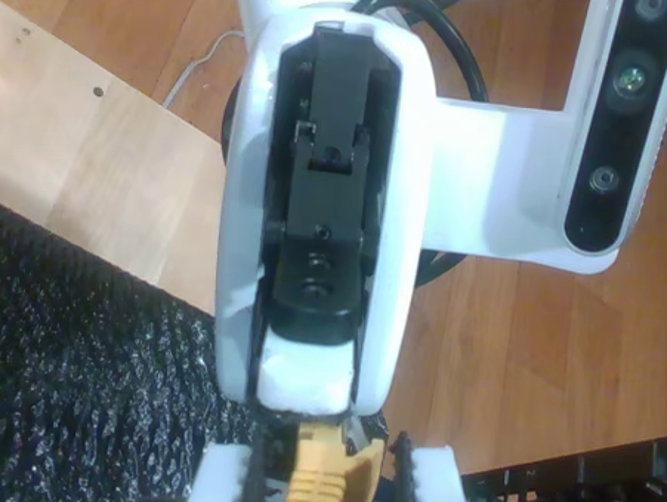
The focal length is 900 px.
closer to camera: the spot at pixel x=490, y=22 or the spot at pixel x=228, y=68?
The spot at pixel x=228, y=68

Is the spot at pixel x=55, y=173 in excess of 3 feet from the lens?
No

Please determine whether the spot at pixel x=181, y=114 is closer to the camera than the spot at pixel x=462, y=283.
Yes

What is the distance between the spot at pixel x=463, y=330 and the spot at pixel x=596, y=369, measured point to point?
Around 1.6 feet

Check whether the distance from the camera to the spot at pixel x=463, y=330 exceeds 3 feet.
Yes

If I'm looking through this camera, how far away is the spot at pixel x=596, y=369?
Around 7.6 feet

